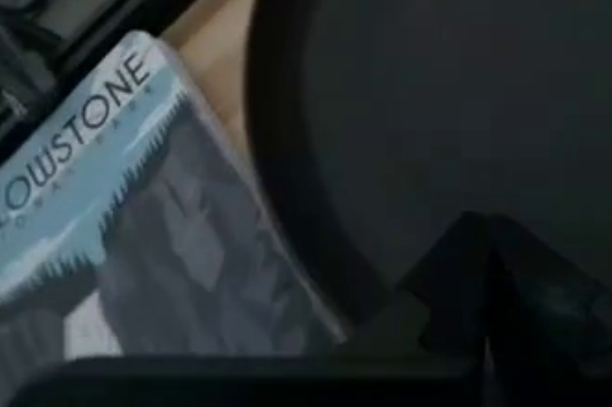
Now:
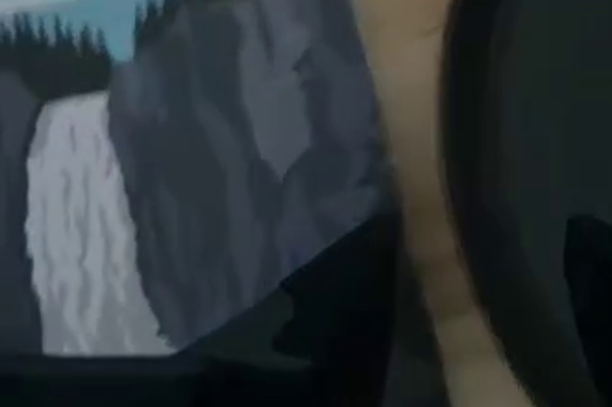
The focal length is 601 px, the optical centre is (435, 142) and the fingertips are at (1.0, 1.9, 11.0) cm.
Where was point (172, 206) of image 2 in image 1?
[150, 345]
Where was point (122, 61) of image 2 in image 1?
[100, 264]
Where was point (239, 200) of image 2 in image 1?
[191, 320]
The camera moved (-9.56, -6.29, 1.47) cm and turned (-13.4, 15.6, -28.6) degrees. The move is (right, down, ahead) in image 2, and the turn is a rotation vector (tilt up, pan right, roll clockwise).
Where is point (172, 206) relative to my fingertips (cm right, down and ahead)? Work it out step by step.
Same point in image 1: (150, 345)
Lens distortion: small
Without the rotation = (150, 345) rotated by (13.4, -15.6, 28.6) degrees = (-113, -4)
Shift in x = -113 − 172 = -285 px
Pixels from centre = -113 − 435 = -548 px
Depth = (focal length × move right − pixels from centre × move ahead) ÷ shift = (601 × (-9.56) − (-548) × 1.47) ÷ (-285) = (-5745.56 − (-805.56)) ÷ (-285) = -4940 ÷ (-285) = 17.3 cm
Right of the camera = (x − centre x) × depth ÷ focal length = (172 − 435) × 17.3 ÷ 601 = -7.6 cm
Down from the camera = (y − centre y) × depth ÷ focal length = (206 − 142) × 17.3 ÷ 601 = 1.8 cm
Offset = (right, down, depth) − fingertips = (-7.6, 1.8, 17.3) − (1.0, 1.9, 11.0) = (-8.6, -0.1, 6.3) cm
Between the fingers? no
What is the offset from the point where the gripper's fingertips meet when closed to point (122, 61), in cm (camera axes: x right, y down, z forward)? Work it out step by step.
Same point in image 1: (100, 264)
Lens distortion: small
Without the rotation = (100, 264) rotated by (13.4, -15.6, 28.6) degrees = (-147, -127)
Shift in x = -147 − 122 = -269 px
Pixels from centre = -147 − 435 = -582 px
Depth = (focal length × move right − pixels from centre × move ahead) ÷ shift = (601 × (-9.56) − (-582) × 1.47) ÷ (-269) = (-5745.56 − (-855.54)) ÷ (-269) = -4890.02 ÷ (-269) = 18.2 cm
Right of the camera = (x − centre x) × depth ÷ focal length = (122 − 435) × 18.2 ÷ 601 = -9.5 cm
Down from the camera = (y − centre y) × depth ÷ focal length = (61 − 142) × 18.2 ÷ 601 = -2.5 cm
Offset = (right, down, depth) − fingertips = (-9.5, -2.5, 18.2) − (1.0, 1.9, 11.0) = (-10.5, -4.4, 7.2) cm
Between the fingers? no
